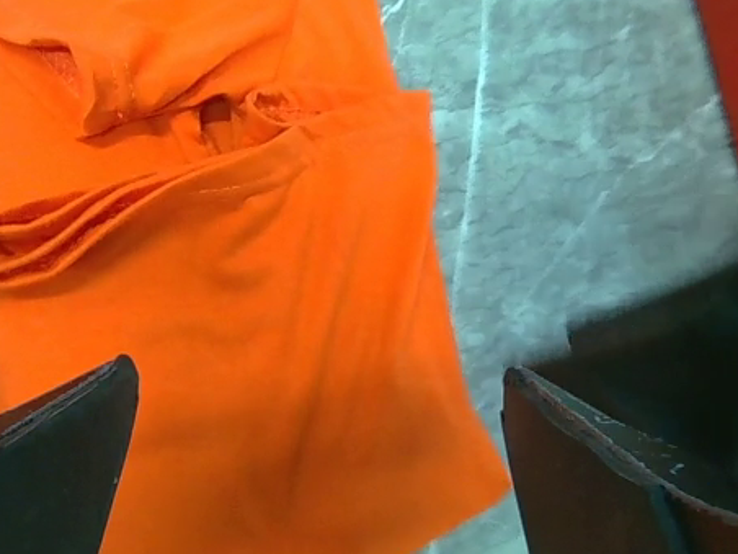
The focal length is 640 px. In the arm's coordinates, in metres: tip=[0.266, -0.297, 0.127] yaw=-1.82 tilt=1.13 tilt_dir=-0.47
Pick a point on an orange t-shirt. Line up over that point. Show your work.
Orange t-shirt: at (232, 283)
Going straight down, the gripper lands at: (219, 396)
Error right in the image: about 0.002 m
Error up in the image: about 0.041 m
Image right, in the arm's axes = (cos(yaw), sin(yaw)) = (cos(-1.82), sin(-1.82)) = (-0.247, -0.969)
Image up, in the arm's axes = (-sin(yaw), cos(yaw)) = (0.969, -0.247)
Move = error right * image right + error up * image up = 0.002 * (-0.247, -0.969) + 0.041 * (0.969, -0.247) = (0.039, -0.012) m
New position = tip + move = (0.266, -0.297) + (0.039, -0.012) = (0.305, -0.309) m
Distance to move = sqrt(0.039^2 + (-0.012)^2) = 0.041 m
Lined up before moving (within 0.02 m)? 0.041 >= 0.02, so no
